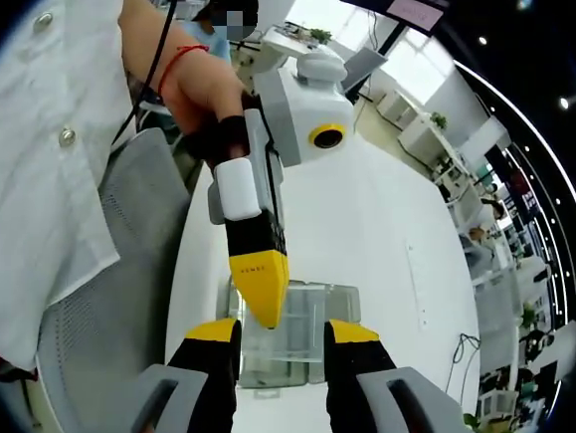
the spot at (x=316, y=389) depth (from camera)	0.257 m
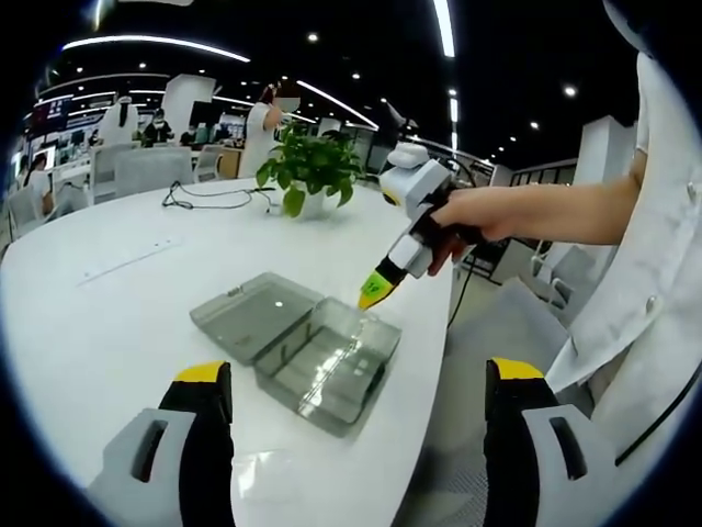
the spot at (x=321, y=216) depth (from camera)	0.825 m
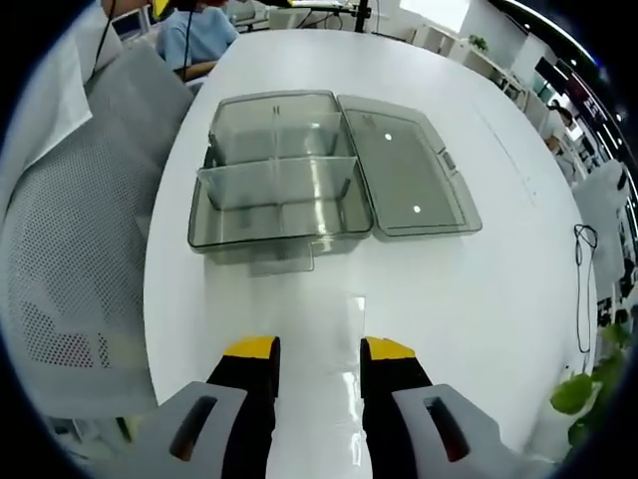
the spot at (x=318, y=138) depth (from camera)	0.205 m
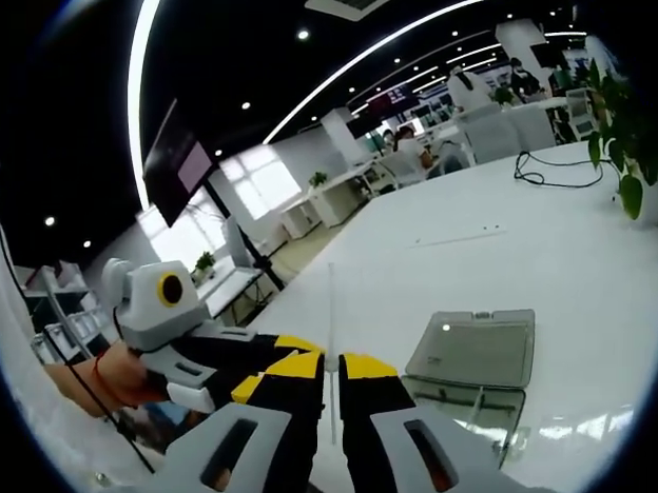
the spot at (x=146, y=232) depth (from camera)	3.571 m
